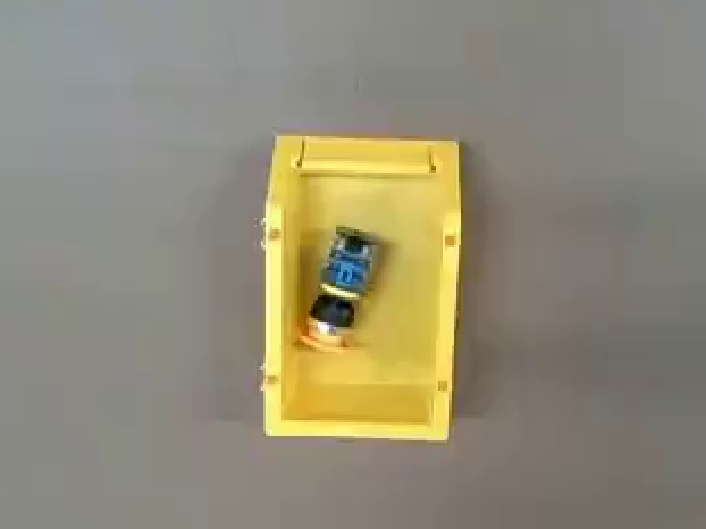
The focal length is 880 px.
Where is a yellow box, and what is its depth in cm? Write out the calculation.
Pixel: (405, 378)
Edges: (356, 439), (366, 138)
Size in pixels = √((366 − 356)² + (439 − 138)²) = 301 px
Physical size ≈ 18.9 cm
Depth = focal length × physical size / size in pixels = 880 × 18.9 / 301 = 55.3 cm
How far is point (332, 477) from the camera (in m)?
0.63
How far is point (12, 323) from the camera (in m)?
0.60
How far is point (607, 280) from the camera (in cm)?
59.4
